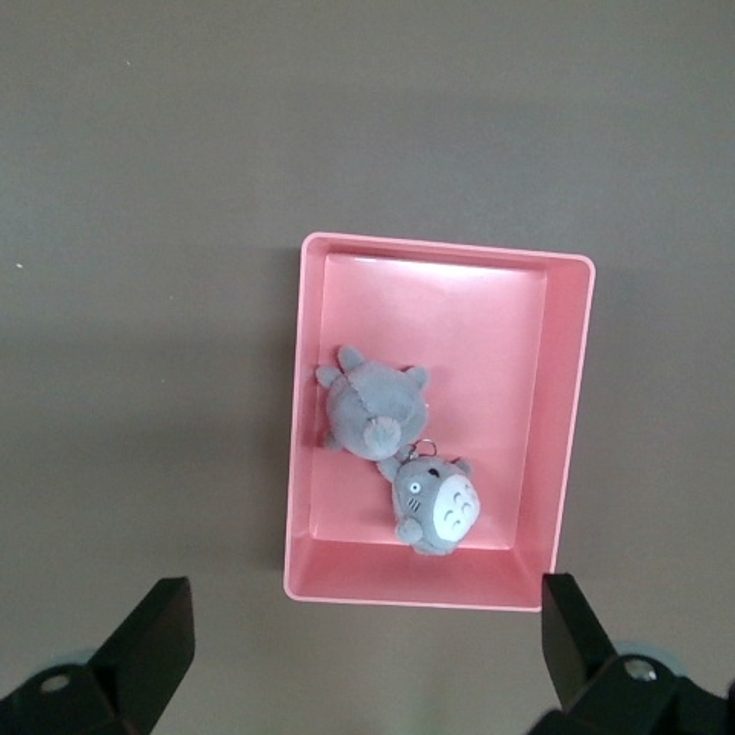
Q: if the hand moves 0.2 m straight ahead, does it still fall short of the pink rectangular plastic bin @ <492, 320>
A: yes
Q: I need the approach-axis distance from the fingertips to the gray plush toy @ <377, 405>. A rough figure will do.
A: 0.36 m forward.
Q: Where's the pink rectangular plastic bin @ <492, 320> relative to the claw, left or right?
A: Right, no doubt.
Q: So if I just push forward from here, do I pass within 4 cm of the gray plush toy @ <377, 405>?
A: yes
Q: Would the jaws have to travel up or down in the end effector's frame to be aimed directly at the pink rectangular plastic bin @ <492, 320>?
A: It's up.
